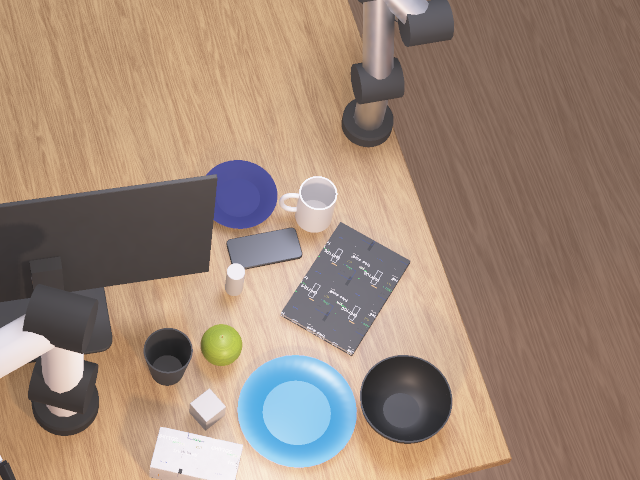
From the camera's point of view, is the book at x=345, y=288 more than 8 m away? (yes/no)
No
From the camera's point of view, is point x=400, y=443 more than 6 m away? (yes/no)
No
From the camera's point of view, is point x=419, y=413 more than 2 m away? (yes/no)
Yes
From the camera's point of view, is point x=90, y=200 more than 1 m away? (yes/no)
Yes
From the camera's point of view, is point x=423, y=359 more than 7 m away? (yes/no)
No
